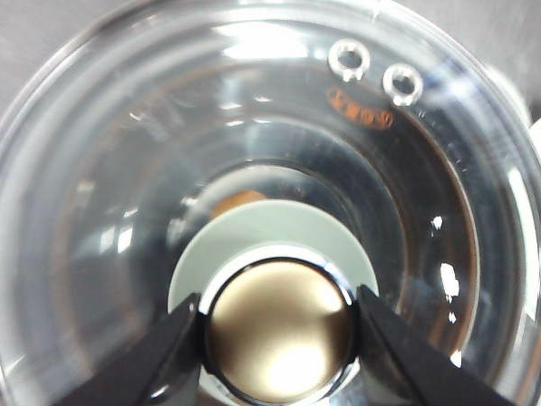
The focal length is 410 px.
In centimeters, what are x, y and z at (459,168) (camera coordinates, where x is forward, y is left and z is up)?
(19.2, -8.9, 1.6)

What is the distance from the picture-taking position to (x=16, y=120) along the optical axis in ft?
0.578

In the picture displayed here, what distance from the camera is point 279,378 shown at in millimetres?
88

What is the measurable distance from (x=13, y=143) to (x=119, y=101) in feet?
0.156

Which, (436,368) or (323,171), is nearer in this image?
(436,368)

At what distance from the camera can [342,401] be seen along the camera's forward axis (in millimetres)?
70

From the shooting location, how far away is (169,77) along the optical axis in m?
0.200

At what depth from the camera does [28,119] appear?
177mm

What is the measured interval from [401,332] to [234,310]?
0.118 feet

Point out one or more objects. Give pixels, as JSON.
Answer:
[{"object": "potato", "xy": [240, 200]}]

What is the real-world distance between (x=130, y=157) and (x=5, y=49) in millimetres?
191

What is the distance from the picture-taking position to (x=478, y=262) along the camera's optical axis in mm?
197

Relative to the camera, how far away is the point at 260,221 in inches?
4.64

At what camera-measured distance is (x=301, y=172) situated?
0.287 meters

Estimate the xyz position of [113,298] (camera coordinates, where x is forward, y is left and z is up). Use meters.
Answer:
(0.234, 0.087, -0.053)

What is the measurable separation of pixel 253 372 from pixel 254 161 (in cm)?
21.1

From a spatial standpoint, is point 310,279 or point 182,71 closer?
point 310,279
